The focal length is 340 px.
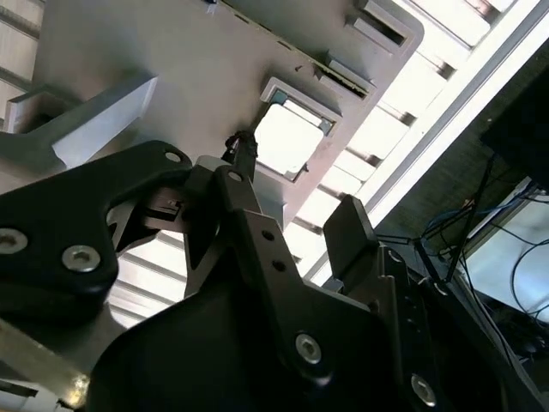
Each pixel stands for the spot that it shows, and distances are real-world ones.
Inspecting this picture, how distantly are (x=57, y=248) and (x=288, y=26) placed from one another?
0.198m

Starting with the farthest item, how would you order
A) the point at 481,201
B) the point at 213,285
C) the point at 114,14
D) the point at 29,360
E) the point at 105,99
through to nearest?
the point at 481,201
the point at 114,14
the point at 105,99
the point at 213,285
the point at 29,360

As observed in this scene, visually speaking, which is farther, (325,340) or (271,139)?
(271,139)

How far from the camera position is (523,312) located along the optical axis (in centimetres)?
139.5

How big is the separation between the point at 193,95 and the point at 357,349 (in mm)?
209

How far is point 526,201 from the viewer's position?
1095 millimetres

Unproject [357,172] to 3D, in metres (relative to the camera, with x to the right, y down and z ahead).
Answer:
(0.068, -0.025, 0.276)

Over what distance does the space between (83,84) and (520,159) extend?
1.135 m

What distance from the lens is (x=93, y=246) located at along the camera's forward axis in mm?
70

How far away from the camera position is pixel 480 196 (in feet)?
3.674

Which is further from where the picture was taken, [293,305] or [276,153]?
[276,153]

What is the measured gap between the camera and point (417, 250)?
3.901ft

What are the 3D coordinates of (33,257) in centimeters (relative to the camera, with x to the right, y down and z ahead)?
(-4.4, 1.0, 6.2)

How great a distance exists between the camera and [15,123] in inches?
8.42

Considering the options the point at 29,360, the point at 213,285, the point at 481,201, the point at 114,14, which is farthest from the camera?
the point at 481,201

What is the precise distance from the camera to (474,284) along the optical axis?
130.0 centimetres

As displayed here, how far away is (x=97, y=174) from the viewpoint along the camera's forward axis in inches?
3.48

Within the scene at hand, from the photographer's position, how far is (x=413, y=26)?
0.207 metres

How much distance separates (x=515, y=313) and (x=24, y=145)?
191.1 centimetres

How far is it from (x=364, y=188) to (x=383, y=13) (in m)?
0.134

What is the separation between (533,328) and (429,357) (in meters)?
1.972

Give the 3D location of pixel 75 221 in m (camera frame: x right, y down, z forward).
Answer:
(-0.043, 0.004, 0.073)

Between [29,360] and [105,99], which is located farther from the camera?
[105,99]
